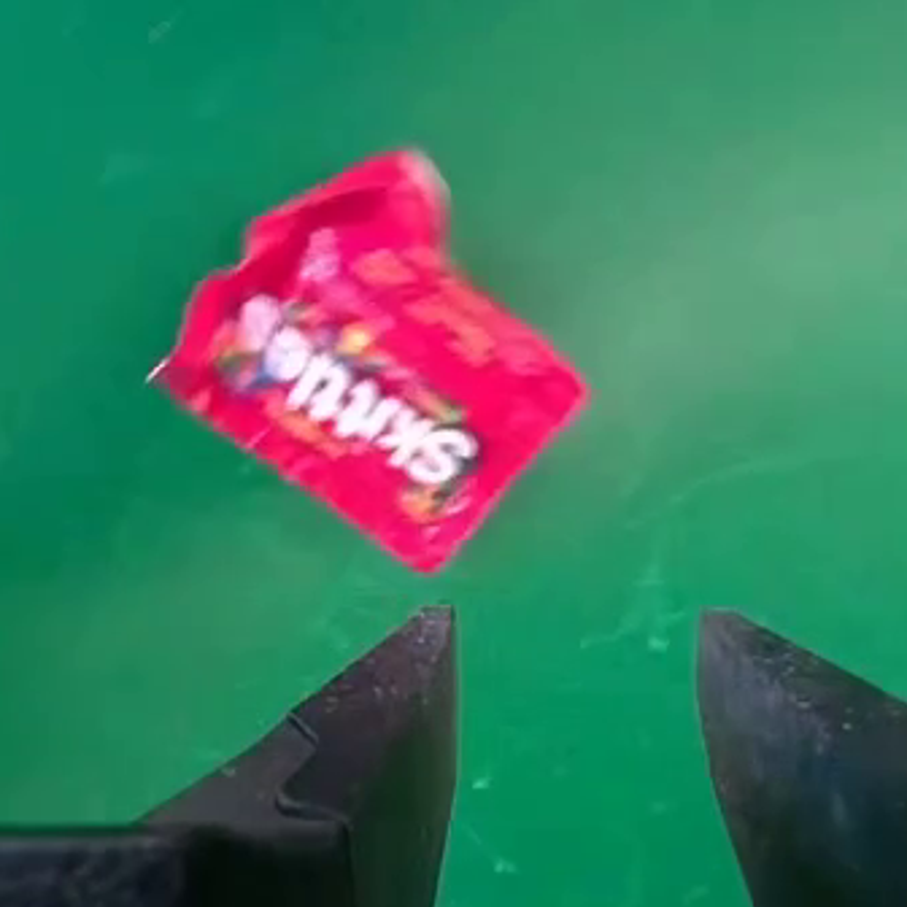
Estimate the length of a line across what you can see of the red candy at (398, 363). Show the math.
Actual size ≈ 7.8 cm
Endpoints: (245, 231), (521, 469)
Size in the image = √((521 - 245)² + (469 - 231)²) = 364 px
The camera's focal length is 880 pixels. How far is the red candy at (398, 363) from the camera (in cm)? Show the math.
Distance from the camera = focal length × actual size / size in the image = 880 × 7.8 / 364 = 18.9 cm
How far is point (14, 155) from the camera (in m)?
0.172
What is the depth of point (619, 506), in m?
0.222
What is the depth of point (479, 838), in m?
0.231
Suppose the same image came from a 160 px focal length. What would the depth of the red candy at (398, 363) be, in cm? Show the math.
Distance from the camera = focal length × actual size / size in the image = 160 × 7.8 / 364 = 3.4 cm
